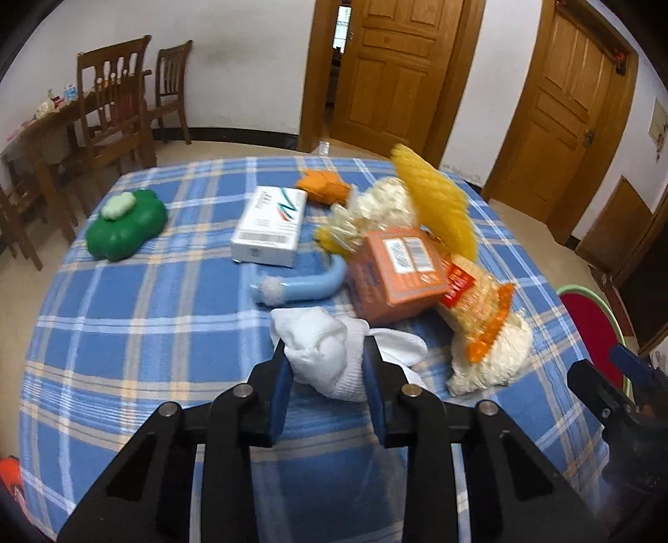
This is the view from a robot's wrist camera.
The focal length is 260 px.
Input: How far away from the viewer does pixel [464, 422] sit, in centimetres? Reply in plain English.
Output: From the viewpoint of this photo, pixel [464, 422] is 6.2 centimetres away.
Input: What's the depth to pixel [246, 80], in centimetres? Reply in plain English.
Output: The depth of pixel [246, 80] is 134.1 centimetres.
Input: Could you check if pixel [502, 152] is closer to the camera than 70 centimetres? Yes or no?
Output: No
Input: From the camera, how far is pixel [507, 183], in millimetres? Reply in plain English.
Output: The range from the camera to pixel [507, 183] is 1587 millimetres.
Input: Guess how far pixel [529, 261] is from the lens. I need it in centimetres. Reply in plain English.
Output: Pixel [529, 261] is at a depth of 25.8 centimetres.
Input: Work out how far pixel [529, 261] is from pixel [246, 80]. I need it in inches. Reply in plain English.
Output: The real-world distance between pixel [529, 261] and pixel [246, 80] is approximately 75.9 inches.
